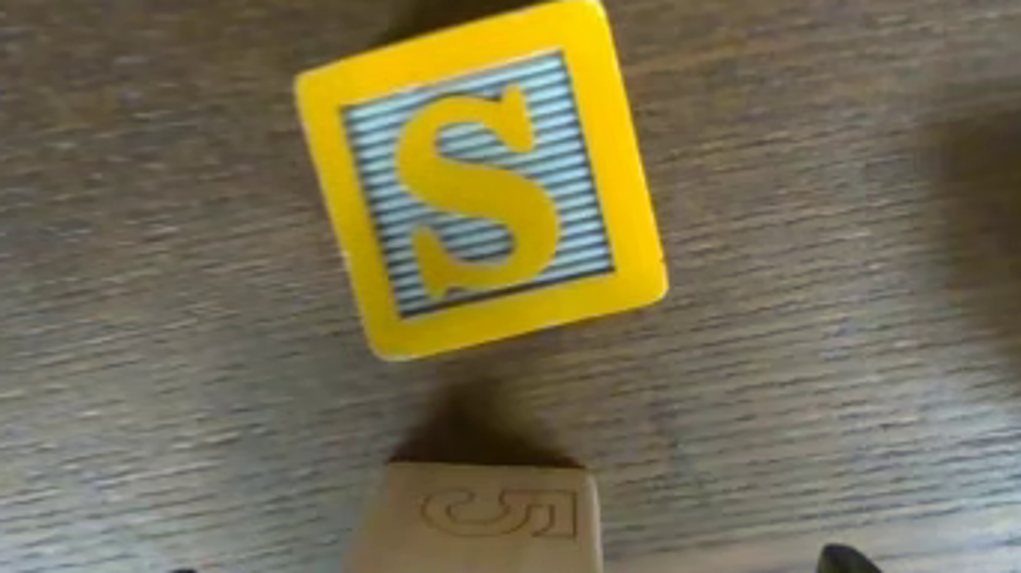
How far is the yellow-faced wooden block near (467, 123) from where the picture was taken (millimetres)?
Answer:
95 mm.
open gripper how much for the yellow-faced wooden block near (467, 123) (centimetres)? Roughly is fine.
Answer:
3 cm.
